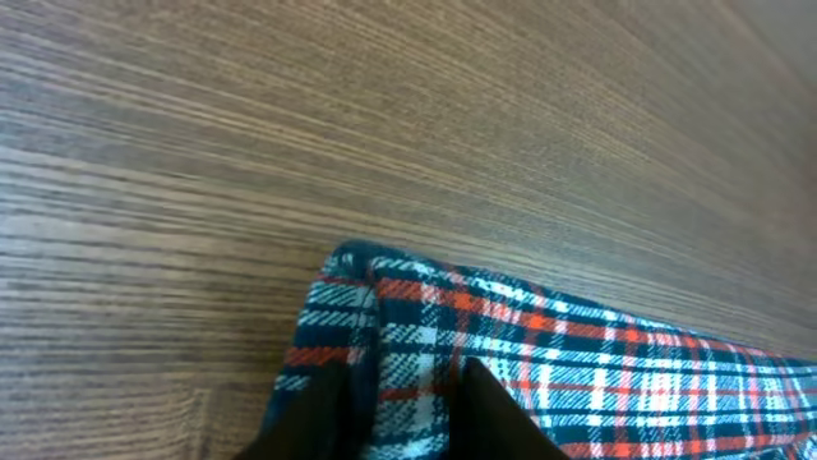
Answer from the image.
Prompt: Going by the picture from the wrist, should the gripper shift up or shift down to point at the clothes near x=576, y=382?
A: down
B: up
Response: A

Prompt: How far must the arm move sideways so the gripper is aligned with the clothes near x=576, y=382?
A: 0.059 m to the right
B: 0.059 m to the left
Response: A

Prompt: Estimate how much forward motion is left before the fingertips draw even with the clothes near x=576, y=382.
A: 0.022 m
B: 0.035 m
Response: B

